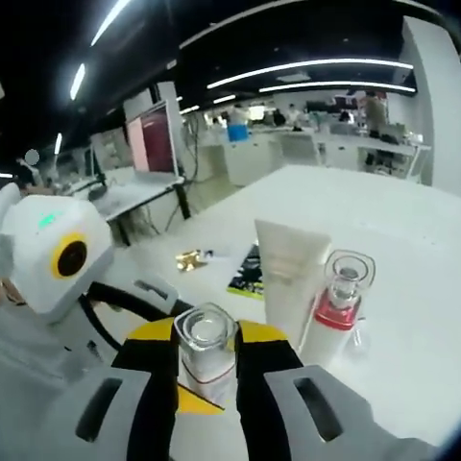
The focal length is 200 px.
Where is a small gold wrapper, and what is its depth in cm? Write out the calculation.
Location: (189, 259)
Edge pixels: (177, 265), (201, 257)
Span in the image = √((201 - 177)² + (265 - 257)²) = 25 px
Actual span ≈ 5.6 cm
Depth = focal length · actual span / span in the image = 200 · 5.6 / 25 = 44.8 cm
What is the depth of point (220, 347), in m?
0.094
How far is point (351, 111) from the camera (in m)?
3.115
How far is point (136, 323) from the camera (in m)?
0.314
